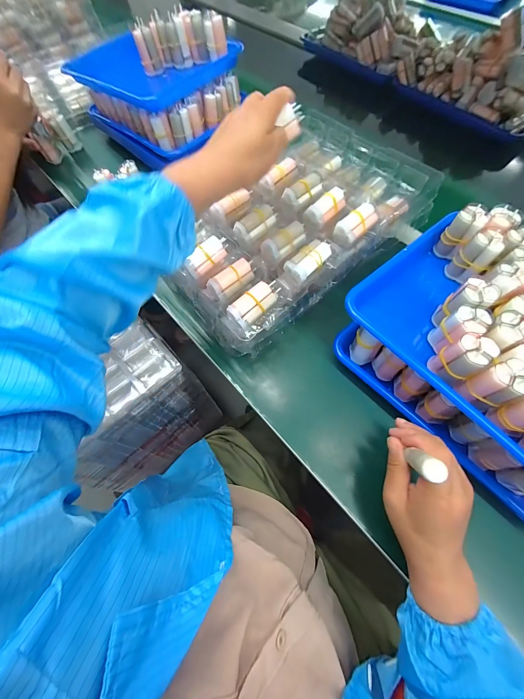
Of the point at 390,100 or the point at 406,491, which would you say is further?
the point at 390,100

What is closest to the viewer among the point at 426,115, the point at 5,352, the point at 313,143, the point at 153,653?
the point at 153,653

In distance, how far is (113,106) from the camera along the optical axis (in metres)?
0.588

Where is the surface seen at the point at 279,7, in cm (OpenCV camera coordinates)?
(8.9, -173.3, 140.8)

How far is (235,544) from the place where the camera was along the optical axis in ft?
0.946

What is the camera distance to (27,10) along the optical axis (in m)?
0.761

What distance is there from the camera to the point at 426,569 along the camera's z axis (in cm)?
26.1

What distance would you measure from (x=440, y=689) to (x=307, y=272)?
0.420 metres

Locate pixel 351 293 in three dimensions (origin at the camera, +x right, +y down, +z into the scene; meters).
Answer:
(0.112, -0.070, 0.347)

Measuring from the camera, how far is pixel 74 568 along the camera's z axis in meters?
0.166

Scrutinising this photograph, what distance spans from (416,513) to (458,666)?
0.125m

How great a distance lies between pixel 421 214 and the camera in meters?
0.445

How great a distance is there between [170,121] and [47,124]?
0.345 meters

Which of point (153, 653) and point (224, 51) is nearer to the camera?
point (153, 653)

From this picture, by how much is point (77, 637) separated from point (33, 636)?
0.024 meters

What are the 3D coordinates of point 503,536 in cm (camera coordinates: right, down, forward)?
(40.2, 31.0, 46.2)

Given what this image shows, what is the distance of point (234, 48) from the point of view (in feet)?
1.759

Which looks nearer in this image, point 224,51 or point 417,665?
point 417,665

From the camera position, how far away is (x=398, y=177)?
460 millimetres

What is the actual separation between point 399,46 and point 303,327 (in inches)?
31.80

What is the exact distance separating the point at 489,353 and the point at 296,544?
13.88 inches

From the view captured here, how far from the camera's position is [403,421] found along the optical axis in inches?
12.72

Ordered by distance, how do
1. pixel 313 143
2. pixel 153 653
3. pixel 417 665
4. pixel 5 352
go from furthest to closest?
pixel 313 143
pixel 417 665
pixel 5 352
pixel 153 653
